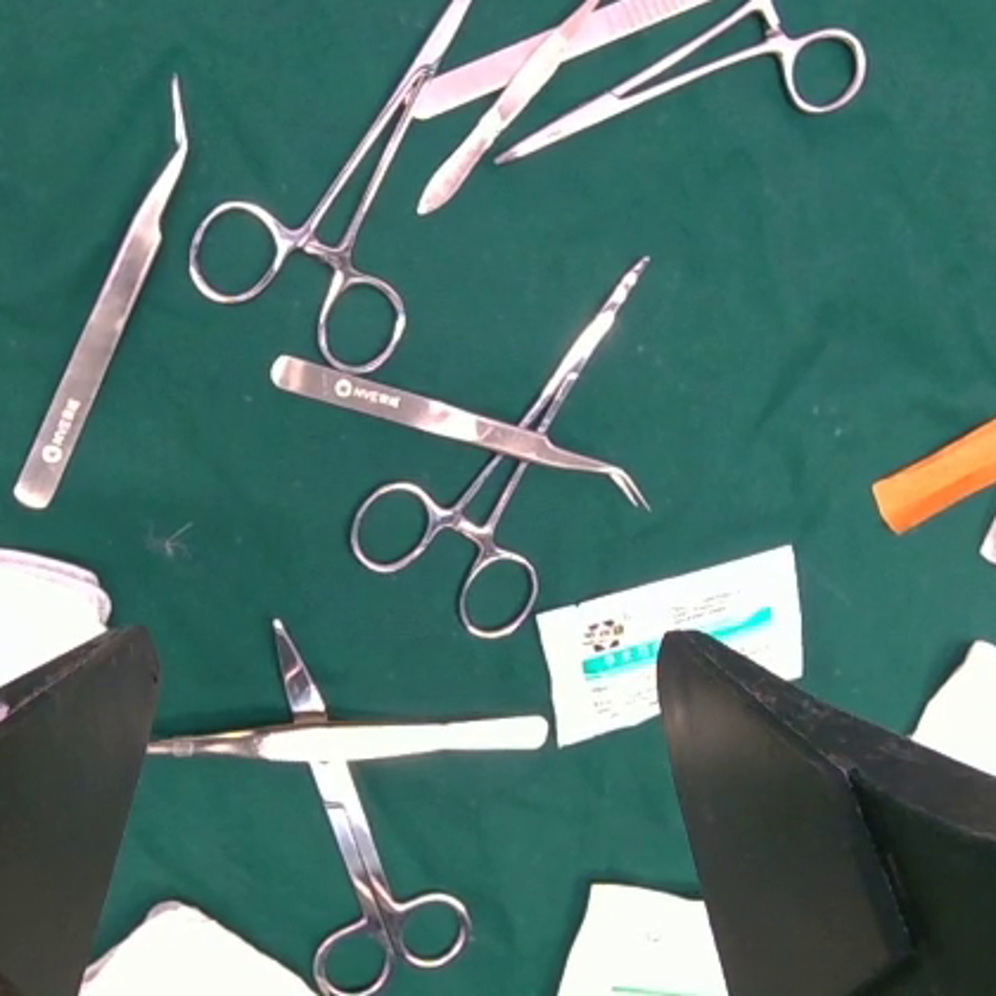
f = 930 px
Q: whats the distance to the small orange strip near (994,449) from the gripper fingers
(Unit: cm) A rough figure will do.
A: approximately 27 centimeters
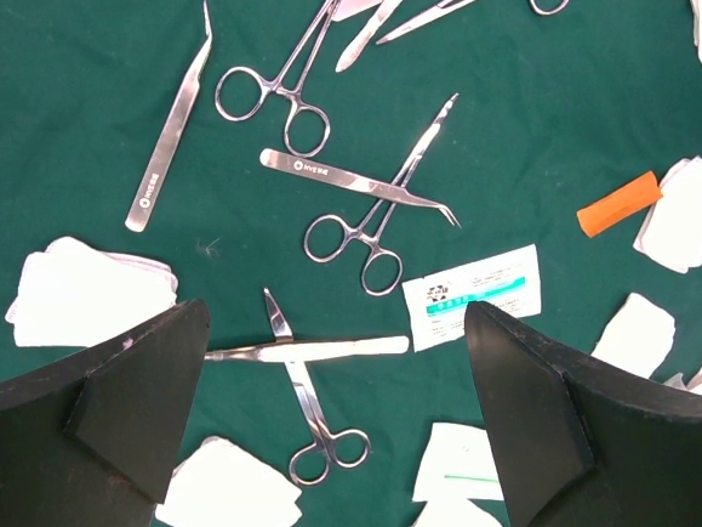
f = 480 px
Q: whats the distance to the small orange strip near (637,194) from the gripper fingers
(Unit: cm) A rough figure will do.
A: approximately 27 centimeters
